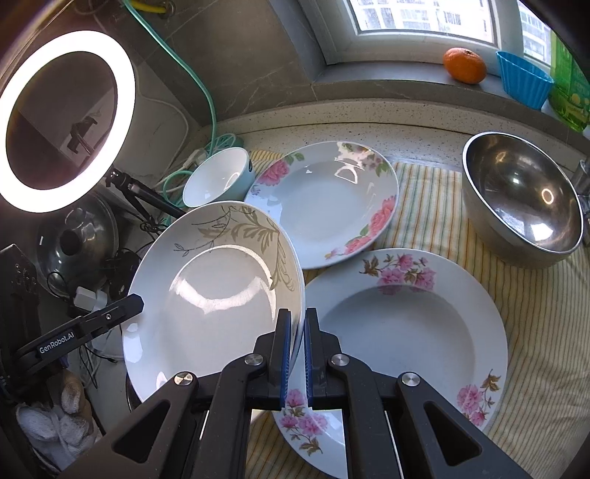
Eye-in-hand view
Depth estimate for the surface at (467, 286), please.
14.4 centimetres.
Depth estimate for the surface at (333, 155), please.
26.6 centimetres.
Depth estimate for the surface at (328, 80), please.
31.7 centimetres.
